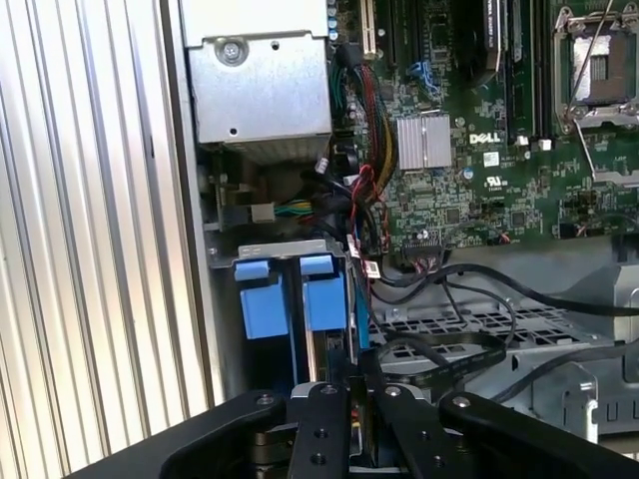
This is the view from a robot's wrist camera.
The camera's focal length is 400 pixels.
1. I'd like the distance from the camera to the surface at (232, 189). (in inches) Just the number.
8.7
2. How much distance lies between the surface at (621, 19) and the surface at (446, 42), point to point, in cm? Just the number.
14.7
